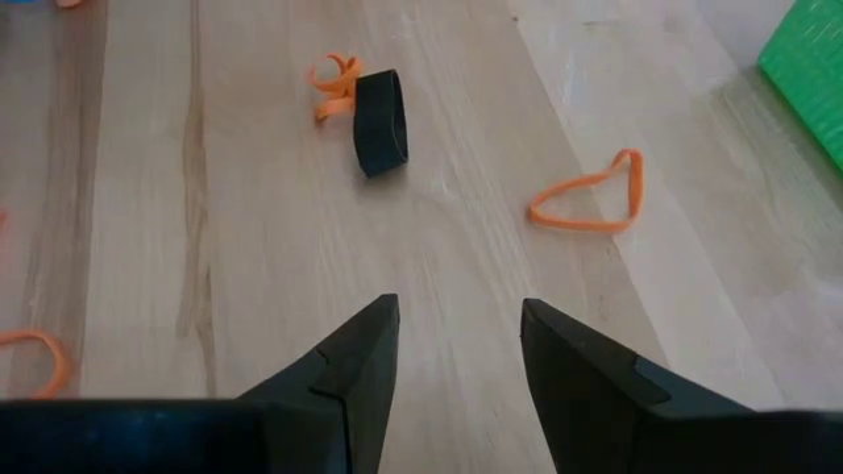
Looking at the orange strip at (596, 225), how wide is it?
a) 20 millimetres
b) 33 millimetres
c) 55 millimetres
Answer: b
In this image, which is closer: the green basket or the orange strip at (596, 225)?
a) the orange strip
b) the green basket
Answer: a
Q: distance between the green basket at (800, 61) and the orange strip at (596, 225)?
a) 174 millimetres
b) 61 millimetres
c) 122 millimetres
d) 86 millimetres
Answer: a
